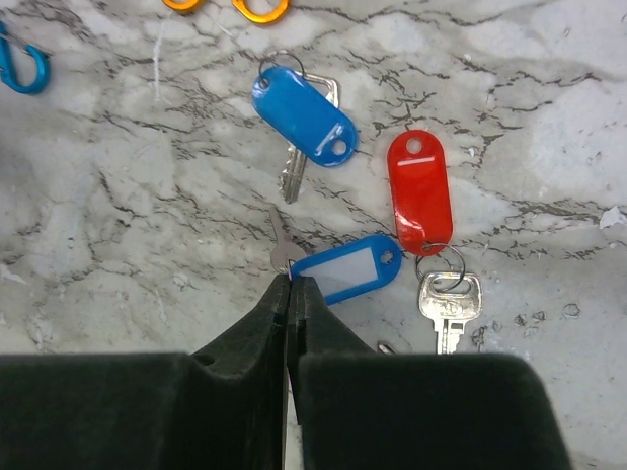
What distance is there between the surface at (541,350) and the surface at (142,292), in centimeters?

They're about 17.6 centimeters apart.

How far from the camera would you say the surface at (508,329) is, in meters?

The surface at (508,329) sits about 0.159 meters away.

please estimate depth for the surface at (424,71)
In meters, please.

About 0.152 meters from the camera.

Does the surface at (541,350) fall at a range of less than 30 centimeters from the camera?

yes

